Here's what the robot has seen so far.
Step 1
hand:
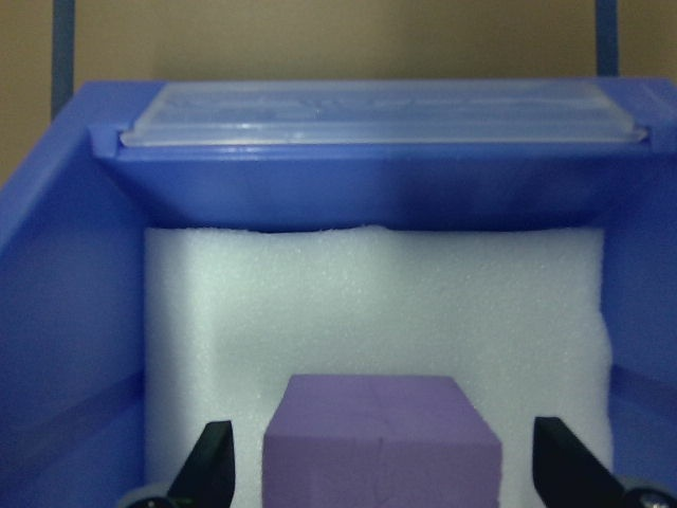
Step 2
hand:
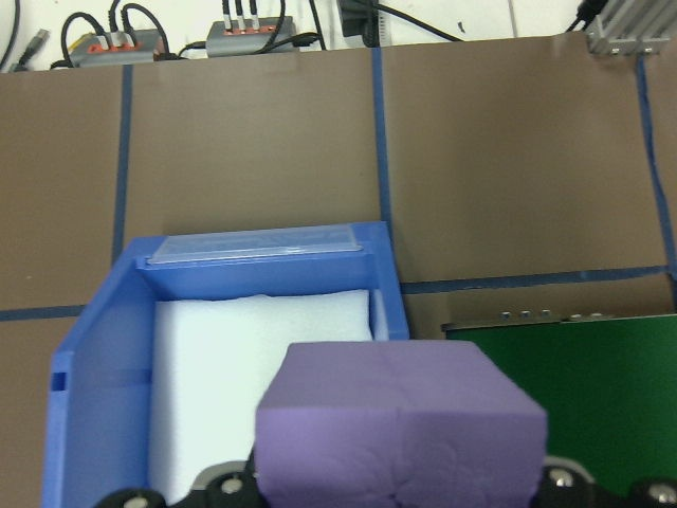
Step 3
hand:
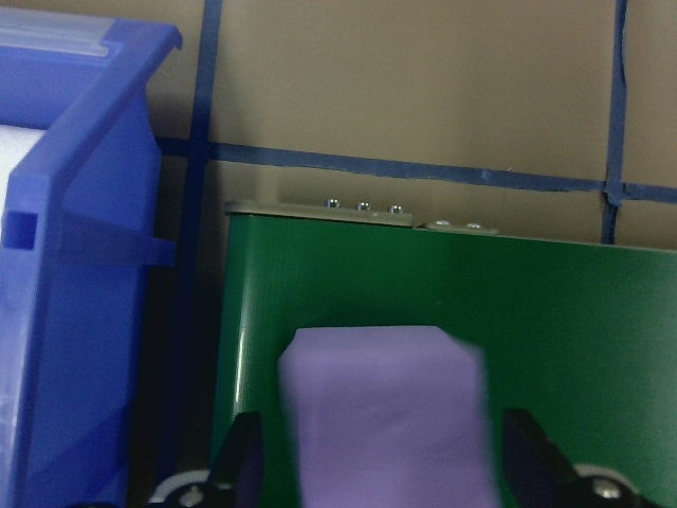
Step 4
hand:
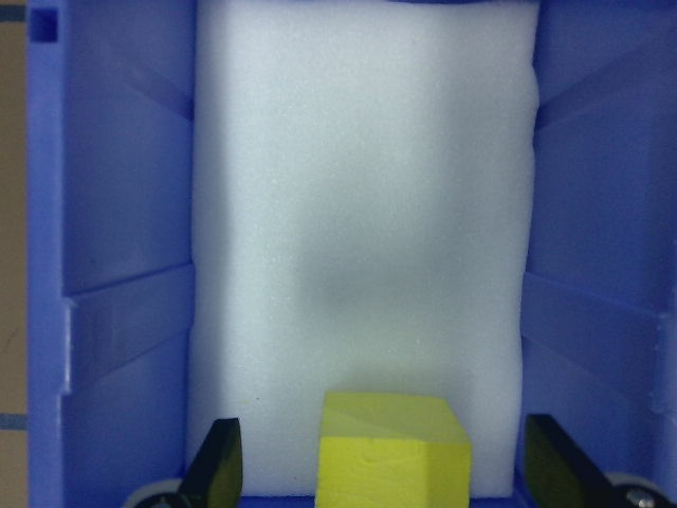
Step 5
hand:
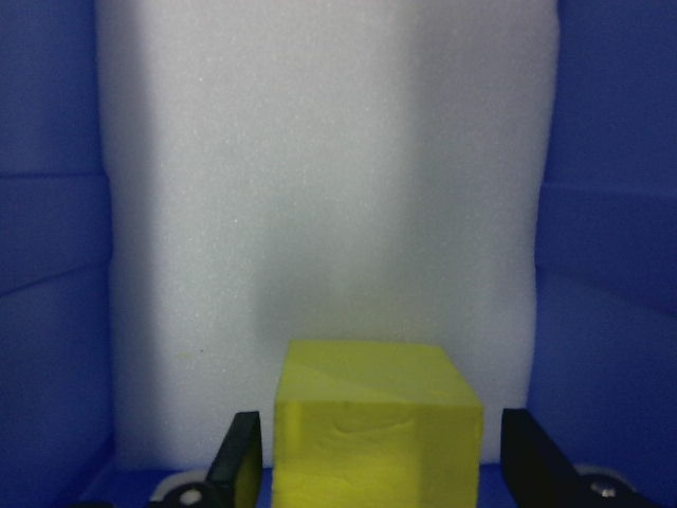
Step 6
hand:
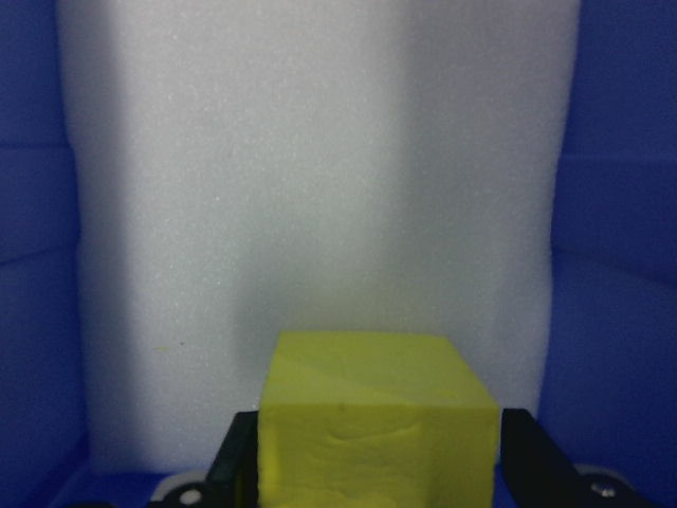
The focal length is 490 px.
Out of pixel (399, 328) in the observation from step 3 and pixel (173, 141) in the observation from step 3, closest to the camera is pixel (399, 328) in the observation from step 3.
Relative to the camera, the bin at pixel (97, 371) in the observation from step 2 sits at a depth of 11.9 inches.
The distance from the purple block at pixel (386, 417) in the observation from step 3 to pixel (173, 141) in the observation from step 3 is 7.5 inches.
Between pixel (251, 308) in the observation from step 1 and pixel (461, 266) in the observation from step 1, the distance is 3.2 inches.
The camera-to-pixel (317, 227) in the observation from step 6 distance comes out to 6.8 inches.
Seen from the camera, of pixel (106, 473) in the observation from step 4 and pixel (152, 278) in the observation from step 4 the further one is pixel (152, 278) in the observation from step 4.
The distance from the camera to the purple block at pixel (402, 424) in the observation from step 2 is 4.2 inches.
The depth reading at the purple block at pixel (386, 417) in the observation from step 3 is 7.1 inches.
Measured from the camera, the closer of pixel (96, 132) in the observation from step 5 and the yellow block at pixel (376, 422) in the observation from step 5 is the yellow block at pixel (376, 422) in the observation from step 5.
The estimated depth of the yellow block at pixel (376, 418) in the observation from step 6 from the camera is 4.9 inches.
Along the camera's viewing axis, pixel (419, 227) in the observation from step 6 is 6.8 inches out.
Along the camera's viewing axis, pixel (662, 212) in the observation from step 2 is 16.8 inches out.
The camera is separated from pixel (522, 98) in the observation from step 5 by 7.3 inches.
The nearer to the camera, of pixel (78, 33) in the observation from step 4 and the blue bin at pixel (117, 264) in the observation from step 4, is pixel (78, 33) in the observation from step 4.
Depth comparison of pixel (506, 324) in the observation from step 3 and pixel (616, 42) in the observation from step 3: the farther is pixel (616, 42) in the observation from step 3.
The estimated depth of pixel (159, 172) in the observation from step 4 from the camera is 8.4 inches.
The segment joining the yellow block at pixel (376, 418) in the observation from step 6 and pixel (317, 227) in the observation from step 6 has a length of 2.9 inches.
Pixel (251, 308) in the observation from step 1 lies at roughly 7.3 inches from the camera.
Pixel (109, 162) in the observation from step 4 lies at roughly 6.7 inches from the camera.
